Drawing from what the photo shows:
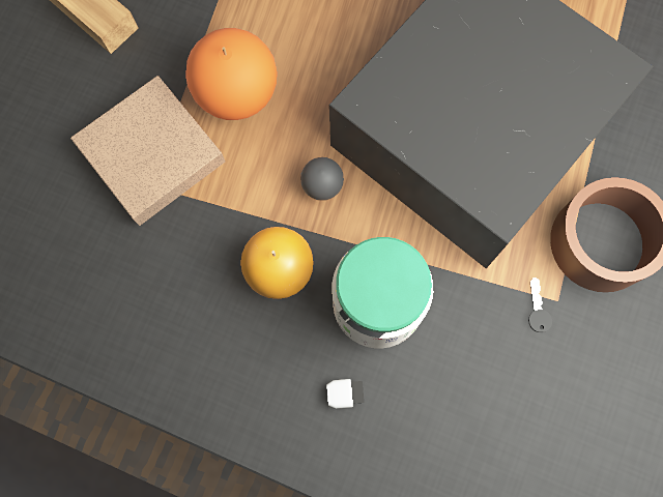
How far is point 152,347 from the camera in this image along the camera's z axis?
2.201 feet

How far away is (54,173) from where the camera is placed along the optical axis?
0.713m

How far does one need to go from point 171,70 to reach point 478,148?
0.319 meters

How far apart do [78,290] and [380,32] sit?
384 mm

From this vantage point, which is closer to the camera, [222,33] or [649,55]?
[222,33]

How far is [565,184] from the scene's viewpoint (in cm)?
70.2

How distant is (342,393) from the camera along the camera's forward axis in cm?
64.5

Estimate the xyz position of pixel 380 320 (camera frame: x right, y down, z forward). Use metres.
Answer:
(0.038, 0.056, 0.574)

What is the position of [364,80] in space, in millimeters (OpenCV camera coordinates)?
(28, -142, 629)

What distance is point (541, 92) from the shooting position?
0.624 meters

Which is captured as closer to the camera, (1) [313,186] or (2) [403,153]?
(2) [403,153]

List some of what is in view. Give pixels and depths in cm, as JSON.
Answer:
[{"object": "plug", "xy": [344, 393], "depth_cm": 64.5}, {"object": "jar", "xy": [381, 292], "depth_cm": 57.9}, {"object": "ball", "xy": [321, 178], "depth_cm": 66.6}, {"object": "box", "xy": [148, 150], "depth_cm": 69.0}]

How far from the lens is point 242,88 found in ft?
2.163

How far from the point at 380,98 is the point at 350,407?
0.875ft

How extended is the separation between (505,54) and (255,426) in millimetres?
386

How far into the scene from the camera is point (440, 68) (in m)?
0.631

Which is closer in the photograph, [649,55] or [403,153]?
[403,153]

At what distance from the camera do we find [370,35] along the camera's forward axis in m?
0.743
